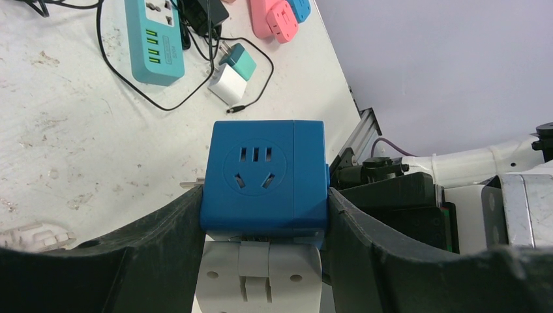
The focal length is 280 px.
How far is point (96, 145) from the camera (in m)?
0.280
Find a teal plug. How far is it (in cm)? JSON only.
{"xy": [237, 58], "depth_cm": 41.0}
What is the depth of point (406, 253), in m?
0.066
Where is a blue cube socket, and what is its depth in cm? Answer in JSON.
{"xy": [265, 187], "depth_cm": 13.3}
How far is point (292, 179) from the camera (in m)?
0.133
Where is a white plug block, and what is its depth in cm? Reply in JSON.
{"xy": [227, 85], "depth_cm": 38.8}
